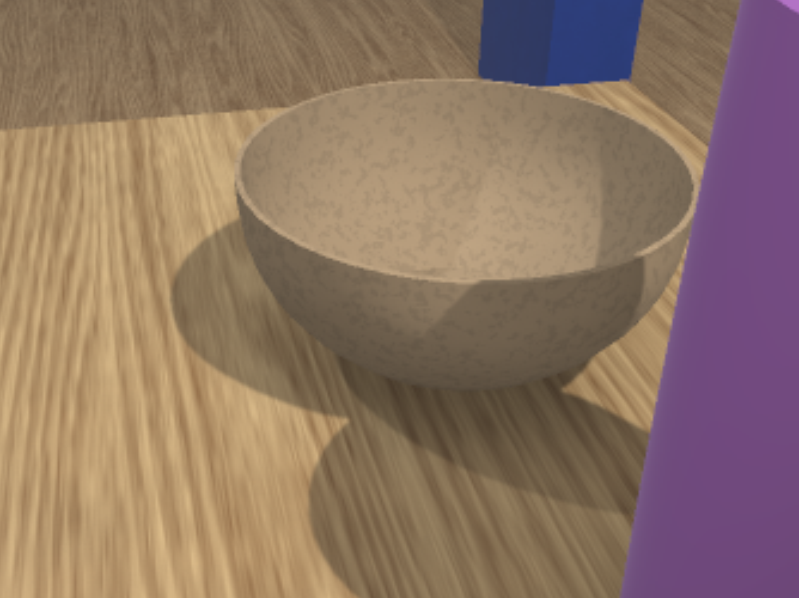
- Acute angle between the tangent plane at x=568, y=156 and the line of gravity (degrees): 14
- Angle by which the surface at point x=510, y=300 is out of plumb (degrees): 1
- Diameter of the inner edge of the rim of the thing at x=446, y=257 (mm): 193
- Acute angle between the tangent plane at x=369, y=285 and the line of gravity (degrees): 1
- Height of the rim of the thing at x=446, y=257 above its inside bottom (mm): 84
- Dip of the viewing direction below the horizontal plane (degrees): 33
